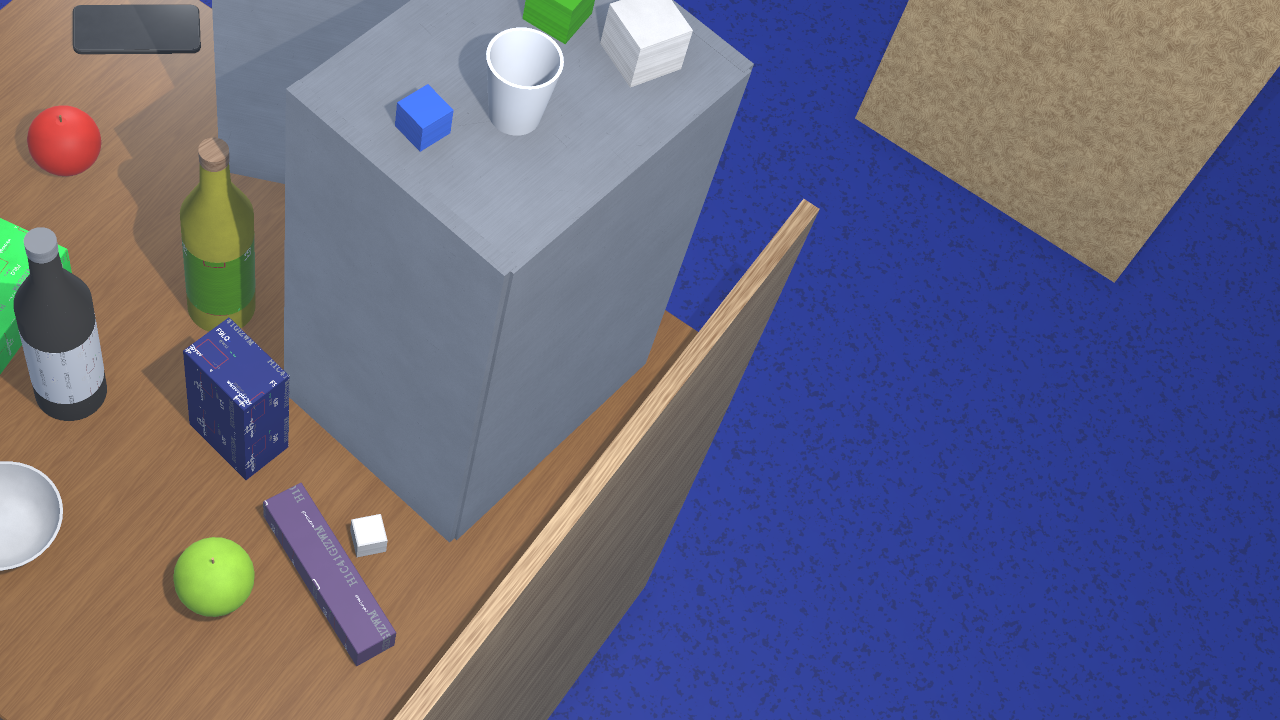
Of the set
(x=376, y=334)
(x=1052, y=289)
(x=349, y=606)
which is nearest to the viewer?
(x=376, y=334)

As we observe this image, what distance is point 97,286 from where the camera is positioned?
2.035 m

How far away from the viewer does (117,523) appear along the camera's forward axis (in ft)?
6.241

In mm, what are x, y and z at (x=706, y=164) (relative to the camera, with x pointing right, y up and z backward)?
(64, 188, -1734)

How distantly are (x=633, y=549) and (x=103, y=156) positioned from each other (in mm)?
798

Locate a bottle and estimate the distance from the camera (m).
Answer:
[59,333], 1.792 m

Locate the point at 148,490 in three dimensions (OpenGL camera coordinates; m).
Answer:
(-0.526, -0.140, -1.926)

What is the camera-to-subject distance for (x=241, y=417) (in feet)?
6.000

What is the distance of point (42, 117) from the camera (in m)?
2.050

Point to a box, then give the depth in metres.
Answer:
[237,398], 1.815 metres

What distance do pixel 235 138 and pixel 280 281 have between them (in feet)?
0.566

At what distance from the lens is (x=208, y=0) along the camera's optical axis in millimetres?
3155

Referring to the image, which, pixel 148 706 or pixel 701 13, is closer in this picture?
pixel 148 706

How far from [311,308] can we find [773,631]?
3.886ft

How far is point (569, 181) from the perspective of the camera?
5.069 ft

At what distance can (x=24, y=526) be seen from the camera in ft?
6.164

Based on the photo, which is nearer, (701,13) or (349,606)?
(349,606)

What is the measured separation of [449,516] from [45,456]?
43.9cm

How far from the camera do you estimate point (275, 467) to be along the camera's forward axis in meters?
1.965
